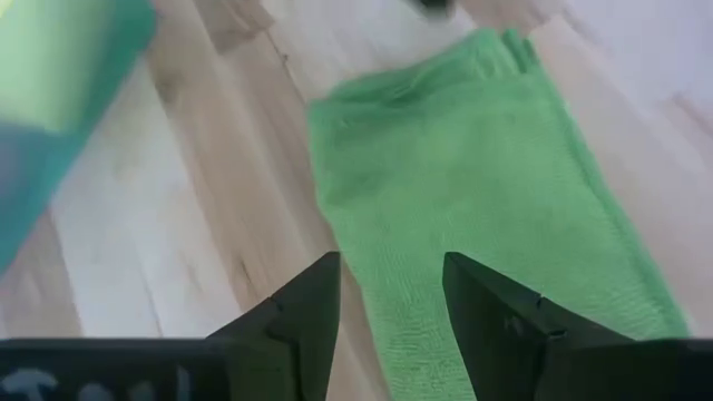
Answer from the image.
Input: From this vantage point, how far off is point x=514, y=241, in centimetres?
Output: About 16 cm.
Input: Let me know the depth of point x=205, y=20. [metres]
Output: About 0.22 m.
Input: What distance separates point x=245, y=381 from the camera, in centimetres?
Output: About 4 cm.
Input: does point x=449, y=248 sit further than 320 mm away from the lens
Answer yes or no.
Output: No.
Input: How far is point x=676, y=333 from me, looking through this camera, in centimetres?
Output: About 14 cm.
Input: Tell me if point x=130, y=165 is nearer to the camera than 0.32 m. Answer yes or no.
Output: Yes.
